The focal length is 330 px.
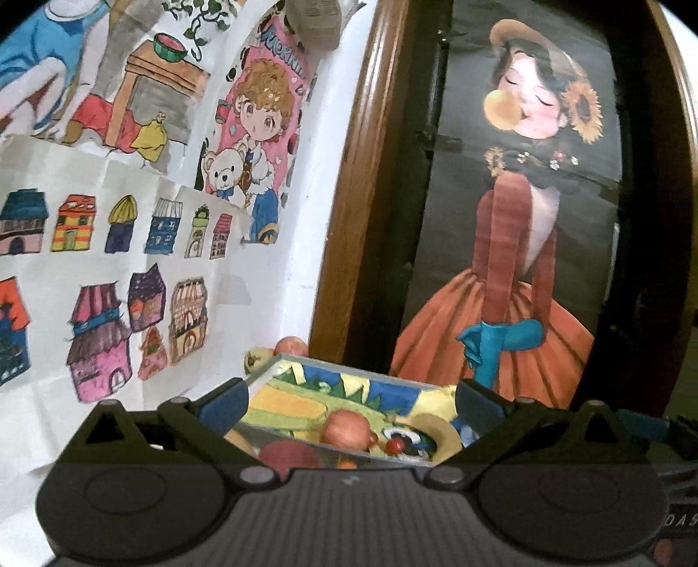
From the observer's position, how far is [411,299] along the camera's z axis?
2.798 ft

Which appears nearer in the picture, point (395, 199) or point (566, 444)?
point (566, 444)

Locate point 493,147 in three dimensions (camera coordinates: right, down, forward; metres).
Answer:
(0.390, -0.430, 0.755)

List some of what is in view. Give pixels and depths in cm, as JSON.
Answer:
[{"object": "pale fruit", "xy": [258, 360], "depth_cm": 54.3}, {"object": "orange dress", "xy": [515, 305], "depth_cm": 80.4}, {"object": "shallow grey tray", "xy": [340, 400], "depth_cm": 52.7}, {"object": "reddish apple", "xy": [347, 430], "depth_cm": 34.7}, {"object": "red round fruit", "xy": [286, 454], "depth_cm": 27.0}]

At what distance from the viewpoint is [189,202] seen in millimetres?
322

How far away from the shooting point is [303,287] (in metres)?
0.675

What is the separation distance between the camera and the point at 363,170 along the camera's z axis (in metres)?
0.617

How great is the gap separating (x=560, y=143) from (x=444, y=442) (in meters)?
0.877

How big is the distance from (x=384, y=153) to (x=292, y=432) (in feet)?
1.909

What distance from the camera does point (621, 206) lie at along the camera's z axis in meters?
0.701

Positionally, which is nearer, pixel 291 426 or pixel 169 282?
pixel 169 282

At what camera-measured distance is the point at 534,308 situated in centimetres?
79.5

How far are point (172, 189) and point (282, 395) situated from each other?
35.0cm

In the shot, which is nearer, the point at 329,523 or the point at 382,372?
the point at 329,523

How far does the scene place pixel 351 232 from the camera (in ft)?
2.095

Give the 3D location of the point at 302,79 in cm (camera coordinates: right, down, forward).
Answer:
(-8.9, -40.2, 47.4)

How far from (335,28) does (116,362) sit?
22.82 inches

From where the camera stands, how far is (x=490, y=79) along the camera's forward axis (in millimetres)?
721
